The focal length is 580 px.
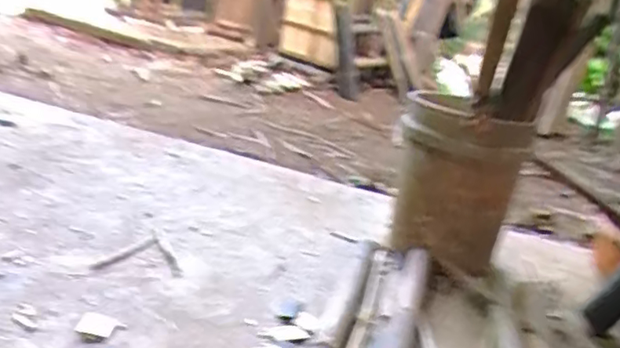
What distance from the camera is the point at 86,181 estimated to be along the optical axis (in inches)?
58.42

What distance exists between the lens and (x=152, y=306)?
3.370 feet

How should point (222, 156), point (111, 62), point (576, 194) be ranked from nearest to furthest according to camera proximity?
point (222, 156)
point (576, 194)
point (111, 62)

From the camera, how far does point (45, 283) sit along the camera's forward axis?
104.7 centimetres

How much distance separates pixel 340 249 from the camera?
1.29 metres

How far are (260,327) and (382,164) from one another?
1.56m

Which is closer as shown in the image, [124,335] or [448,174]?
[124,335]

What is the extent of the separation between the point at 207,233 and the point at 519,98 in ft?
2.33

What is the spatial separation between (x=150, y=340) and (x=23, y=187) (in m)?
0.66

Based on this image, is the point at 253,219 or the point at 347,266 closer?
the point at 347,266

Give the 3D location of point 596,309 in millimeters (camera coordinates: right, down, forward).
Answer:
(553, 262, 1125)

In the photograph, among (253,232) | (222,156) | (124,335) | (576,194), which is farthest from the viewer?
(576,194)

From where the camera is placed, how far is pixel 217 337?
0.98 meters

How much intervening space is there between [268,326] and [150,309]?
0.21 meters

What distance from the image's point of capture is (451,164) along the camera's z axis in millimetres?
1166

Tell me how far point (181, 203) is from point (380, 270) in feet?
1.72

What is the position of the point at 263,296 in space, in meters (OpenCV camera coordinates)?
(-0.089, 0.235, 1.114)

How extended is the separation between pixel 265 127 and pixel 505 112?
1511 mm

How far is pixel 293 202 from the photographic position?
155.4 cm

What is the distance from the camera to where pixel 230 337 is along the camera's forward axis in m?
0.98

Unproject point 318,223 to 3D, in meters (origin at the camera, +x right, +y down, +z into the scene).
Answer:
(0.020, 0.121, 1.414)

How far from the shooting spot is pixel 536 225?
2.11 m
